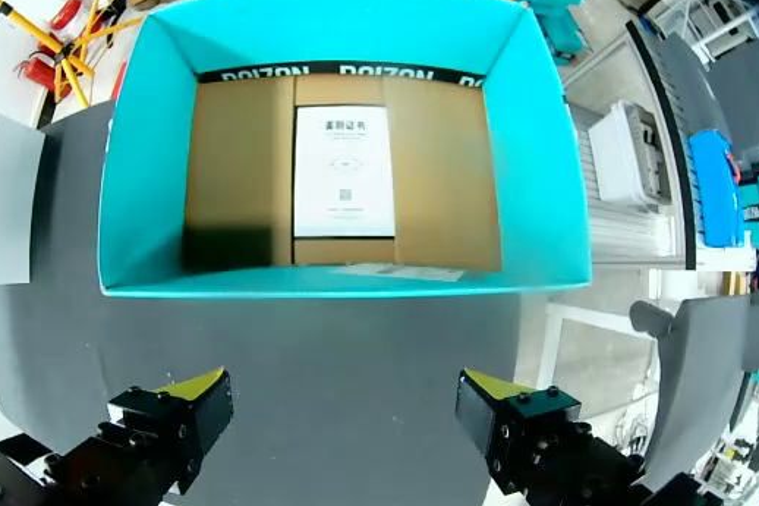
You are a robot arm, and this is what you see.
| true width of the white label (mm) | 112 |
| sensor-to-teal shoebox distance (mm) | 231 |
